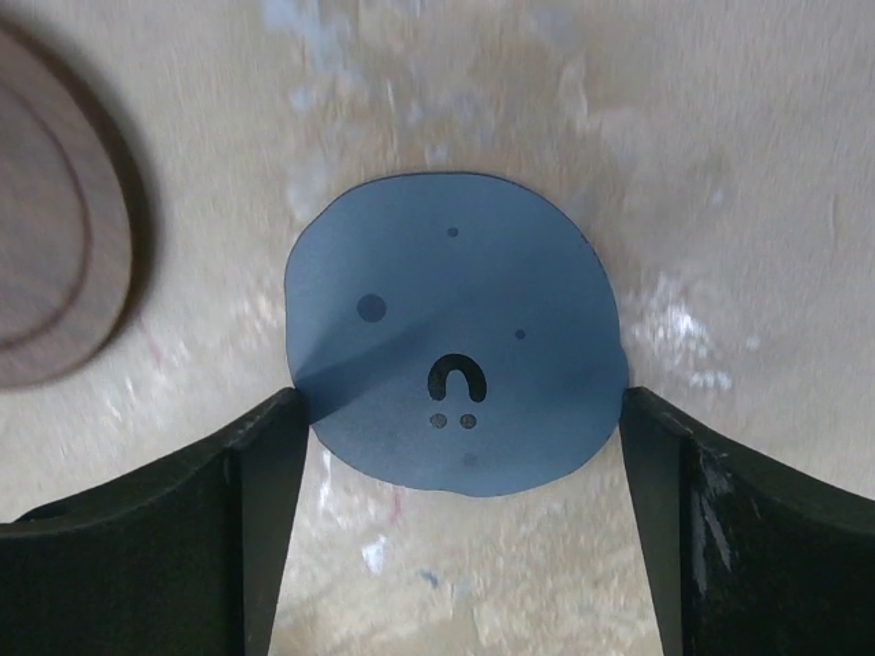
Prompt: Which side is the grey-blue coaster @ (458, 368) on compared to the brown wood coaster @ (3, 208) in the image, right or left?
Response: right

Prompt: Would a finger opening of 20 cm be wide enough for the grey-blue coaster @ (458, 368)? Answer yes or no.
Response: yes

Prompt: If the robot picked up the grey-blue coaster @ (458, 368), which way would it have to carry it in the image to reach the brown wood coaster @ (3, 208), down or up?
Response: up

